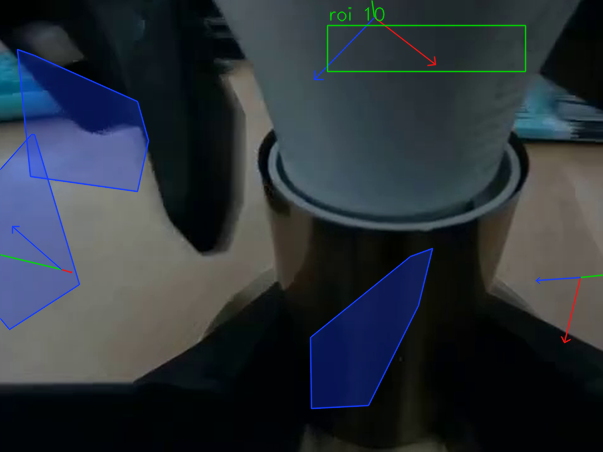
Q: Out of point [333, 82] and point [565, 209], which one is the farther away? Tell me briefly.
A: Point [565, 209] lies farther out.
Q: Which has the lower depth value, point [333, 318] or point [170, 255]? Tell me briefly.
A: That would be point [333, 318].
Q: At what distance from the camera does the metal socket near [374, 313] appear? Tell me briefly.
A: About 2.6 inches.
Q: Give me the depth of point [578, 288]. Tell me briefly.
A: It's roughly 4.1 inches from the lens.
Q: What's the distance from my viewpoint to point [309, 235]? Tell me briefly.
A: Its depth is about 2.4 inches.
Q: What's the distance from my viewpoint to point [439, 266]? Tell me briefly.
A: Depth: 2.4 inches.
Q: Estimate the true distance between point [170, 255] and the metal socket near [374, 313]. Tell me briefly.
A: 3.5 inches or so.
